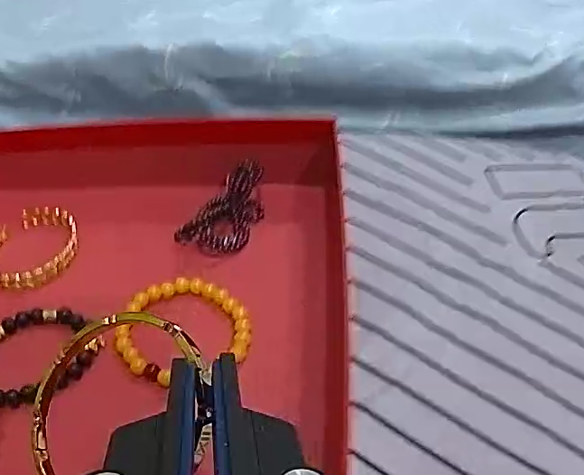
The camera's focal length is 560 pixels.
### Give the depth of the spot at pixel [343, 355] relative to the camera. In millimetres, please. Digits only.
198

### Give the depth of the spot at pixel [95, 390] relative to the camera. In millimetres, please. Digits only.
236

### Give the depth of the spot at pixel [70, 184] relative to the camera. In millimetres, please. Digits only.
331

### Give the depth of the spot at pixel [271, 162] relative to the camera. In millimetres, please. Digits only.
320

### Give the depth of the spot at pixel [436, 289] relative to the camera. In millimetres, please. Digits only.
276

